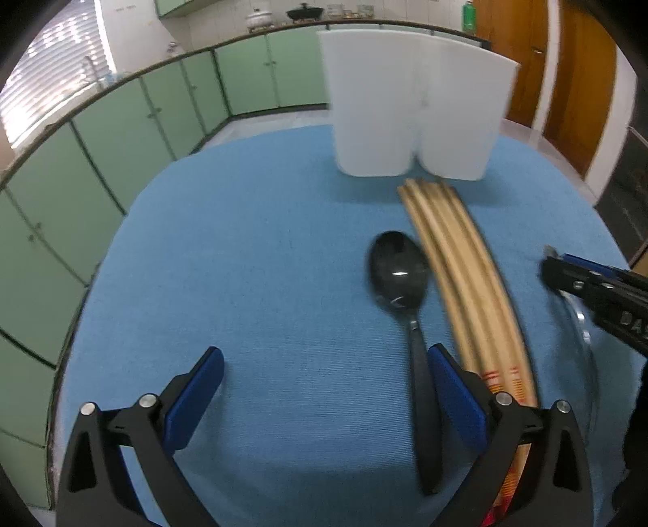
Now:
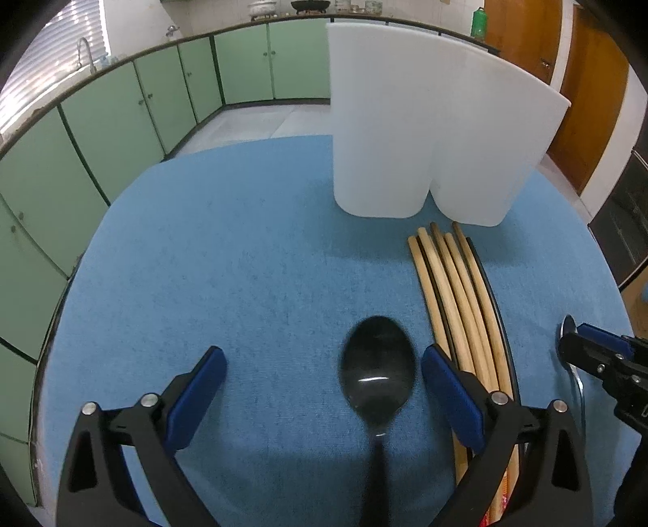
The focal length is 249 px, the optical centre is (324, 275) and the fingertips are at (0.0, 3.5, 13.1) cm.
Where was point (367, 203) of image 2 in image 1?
[365, 164]
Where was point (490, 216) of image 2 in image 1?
[470, 169]
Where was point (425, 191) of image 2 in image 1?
[411, 150]
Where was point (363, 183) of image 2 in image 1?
[361, 144]
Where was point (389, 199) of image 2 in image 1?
[382, 157]
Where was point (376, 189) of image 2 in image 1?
[371, 148]
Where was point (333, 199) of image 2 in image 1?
[336, 167]
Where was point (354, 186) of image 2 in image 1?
[354, 152]
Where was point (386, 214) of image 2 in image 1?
[380, 173]
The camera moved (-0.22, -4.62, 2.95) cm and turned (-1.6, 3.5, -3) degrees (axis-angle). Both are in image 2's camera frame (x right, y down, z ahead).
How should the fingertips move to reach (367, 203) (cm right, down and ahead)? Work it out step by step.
Match in image 1: (365, 164)
Lens distortion: too large to triangulate
Depth by eye ≈ 14.9 cm
Right of the camera ≈ 2.7 cm
Down from the camera ≈ -4.5 cm
Offset = (right, down, depth) − fingertips = (2.7, -4.5, 14.9) − (0.0, 3.5, 13.1) = (2.7, -8.0, 1.8) cm
Would closing now pinch that exact spot? no
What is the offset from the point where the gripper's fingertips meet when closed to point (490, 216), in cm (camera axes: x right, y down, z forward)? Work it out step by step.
Match in image 1: (470, 169)
Lens distortion: too large to triangulate
Depth by eye ≈ 14.9 cm
Right of the camera ≈ 12.2 cm
Down from the camera ≈ -4.3 cm
Offset = (right, down, depth) − fingertips = (12.2, -4.3, 14.9) − (0.0, 3.5, 13.1) = (12.2, -7.8, 1.8) cm
Would closing now pinch that exact spot? no
